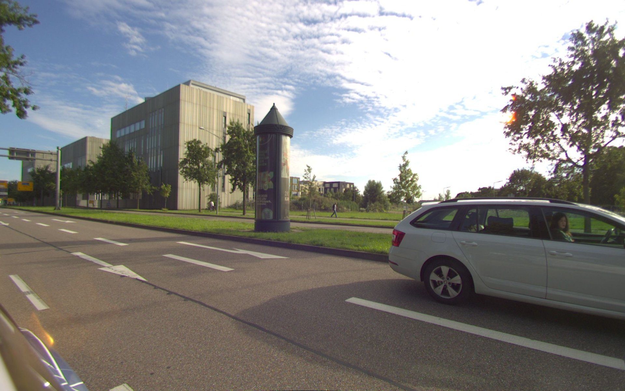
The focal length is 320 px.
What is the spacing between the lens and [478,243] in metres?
4.26

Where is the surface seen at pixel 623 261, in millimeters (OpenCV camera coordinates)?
(3274, 674, 3364)

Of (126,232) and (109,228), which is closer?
(126,232)

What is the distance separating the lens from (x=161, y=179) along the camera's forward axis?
65653mm

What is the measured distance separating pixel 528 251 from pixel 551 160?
20856 mm

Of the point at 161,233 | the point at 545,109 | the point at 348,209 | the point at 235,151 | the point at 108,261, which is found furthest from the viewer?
the point at 348,209

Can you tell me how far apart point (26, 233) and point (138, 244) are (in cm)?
834

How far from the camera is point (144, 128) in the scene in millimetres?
72424

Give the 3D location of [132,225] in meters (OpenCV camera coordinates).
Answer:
(-9.77, 1.67, 18.14)

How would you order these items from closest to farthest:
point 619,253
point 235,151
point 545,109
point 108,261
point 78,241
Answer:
point 619,253 < point 108,261 < point 78,241 < point 545,109 < point 235,151

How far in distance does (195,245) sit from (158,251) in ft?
5.14

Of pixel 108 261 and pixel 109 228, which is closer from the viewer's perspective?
pixel 108 261

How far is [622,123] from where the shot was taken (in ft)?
52.6

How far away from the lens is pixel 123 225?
62.1 feet

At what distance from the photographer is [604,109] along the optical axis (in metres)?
17.1

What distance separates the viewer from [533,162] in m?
21.2

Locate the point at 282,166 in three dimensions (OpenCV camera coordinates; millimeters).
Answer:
(-1046, -1123, 13501)

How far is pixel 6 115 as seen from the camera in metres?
16.4

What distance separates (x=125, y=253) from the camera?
30.2 ft

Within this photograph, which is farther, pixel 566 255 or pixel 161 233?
pixel 161 233

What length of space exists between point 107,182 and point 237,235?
58419 millimetres

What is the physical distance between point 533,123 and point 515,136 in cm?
301

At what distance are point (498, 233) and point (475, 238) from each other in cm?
27
